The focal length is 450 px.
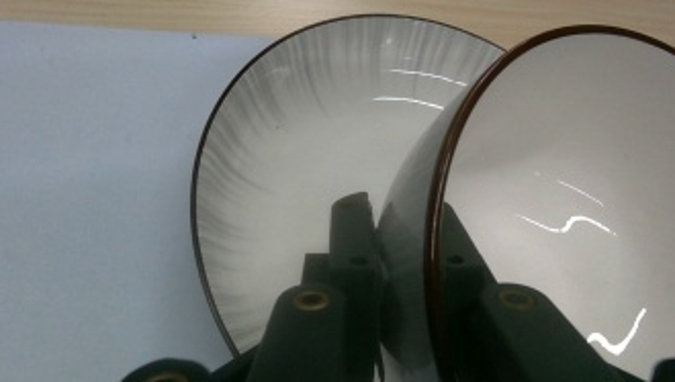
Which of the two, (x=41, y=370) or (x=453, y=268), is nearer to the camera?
(x=453, y=268)

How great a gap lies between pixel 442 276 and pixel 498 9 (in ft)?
0.93

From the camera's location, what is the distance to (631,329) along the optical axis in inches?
4.52

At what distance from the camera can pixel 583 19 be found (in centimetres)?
33.0

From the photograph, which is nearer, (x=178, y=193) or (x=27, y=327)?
(x=27, y=327)

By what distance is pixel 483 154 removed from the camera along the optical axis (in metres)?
0.12

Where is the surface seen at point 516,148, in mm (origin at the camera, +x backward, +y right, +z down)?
(-118, 48, -11)

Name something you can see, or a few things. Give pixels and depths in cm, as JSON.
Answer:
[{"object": "plate", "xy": [303, 152], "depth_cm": 17.3}, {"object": "bowl", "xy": [610, 191], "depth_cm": 12.3}]

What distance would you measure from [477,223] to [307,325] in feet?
0.28

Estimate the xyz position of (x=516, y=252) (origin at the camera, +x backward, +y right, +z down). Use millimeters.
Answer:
(-137, 56, 19)

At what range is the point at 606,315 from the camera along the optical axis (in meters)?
0.12

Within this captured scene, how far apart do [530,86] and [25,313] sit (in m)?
0.15

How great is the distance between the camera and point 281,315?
0.07 metres

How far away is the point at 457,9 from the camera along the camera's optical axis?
0.948ft

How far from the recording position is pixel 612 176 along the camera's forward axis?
0.396 feet

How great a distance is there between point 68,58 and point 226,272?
11.0cm

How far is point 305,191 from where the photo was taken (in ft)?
0.55

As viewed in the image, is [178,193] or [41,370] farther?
[178,193]
